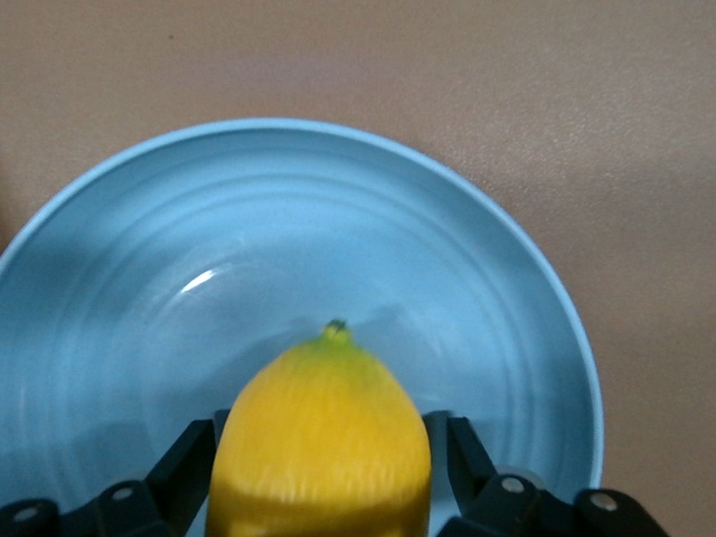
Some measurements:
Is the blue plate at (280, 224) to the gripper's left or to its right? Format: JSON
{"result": "left"}
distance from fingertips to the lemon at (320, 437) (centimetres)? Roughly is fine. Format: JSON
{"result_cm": 6}
